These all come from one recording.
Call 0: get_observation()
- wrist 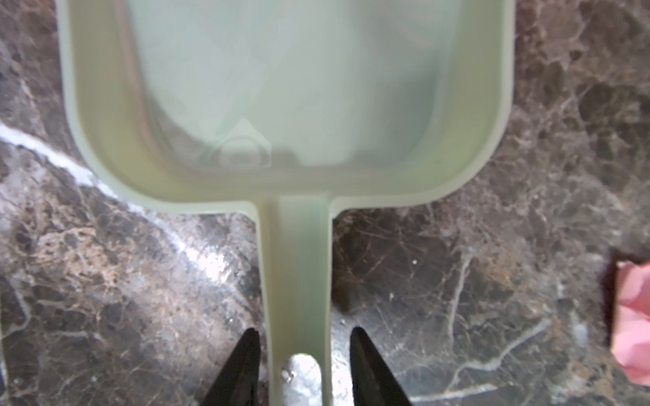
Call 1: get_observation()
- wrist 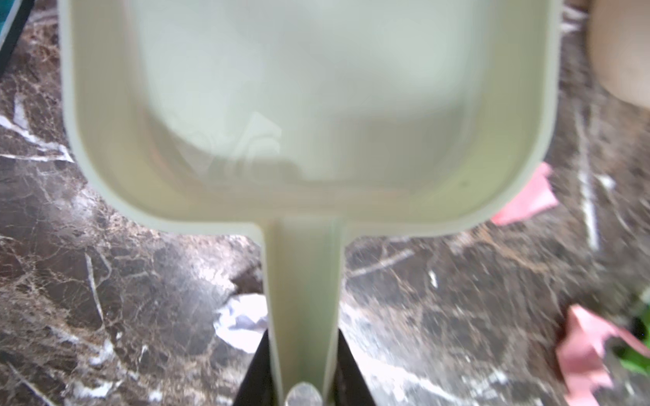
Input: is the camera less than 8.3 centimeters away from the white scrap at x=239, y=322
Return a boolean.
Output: false
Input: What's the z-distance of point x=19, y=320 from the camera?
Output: about 16 centimeters
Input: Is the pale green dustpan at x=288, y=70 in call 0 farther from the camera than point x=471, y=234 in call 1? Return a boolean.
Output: false
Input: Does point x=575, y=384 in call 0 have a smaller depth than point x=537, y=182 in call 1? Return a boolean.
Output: true
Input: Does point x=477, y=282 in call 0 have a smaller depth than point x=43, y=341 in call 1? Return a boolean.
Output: true
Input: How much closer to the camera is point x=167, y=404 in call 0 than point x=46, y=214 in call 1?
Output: 4 centimeters
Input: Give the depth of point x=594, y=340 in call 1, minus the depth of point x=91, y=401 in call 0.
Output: 9 centimeters
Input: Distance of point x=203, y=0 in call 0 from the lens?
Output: about 8 centimeters
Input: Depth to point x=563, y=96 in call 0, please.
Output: about 10 centimeters
